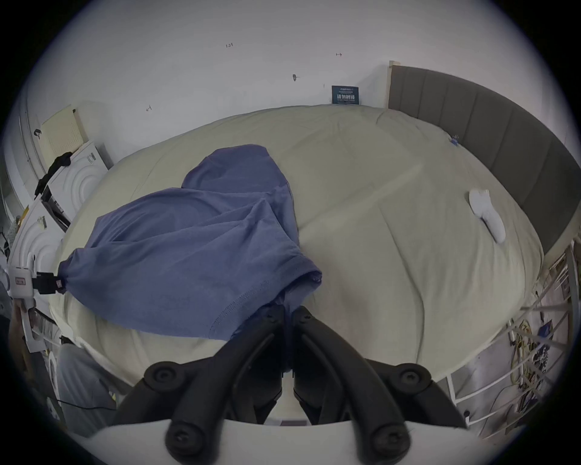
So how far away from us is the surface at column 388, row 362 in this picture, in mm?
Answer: ~123 mm.
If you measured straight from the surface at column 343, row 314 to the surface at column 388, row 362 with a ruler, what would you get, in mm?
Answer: ~74 mm.
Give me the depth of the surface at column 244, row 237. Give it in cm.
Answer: ~21.0 cm.
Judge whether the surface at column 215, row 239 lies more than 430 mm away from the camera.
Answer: No.
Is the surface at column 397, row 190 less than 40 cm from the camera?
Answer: Yes.
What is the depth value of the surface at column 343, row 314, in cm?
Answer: ~16.1 cm.
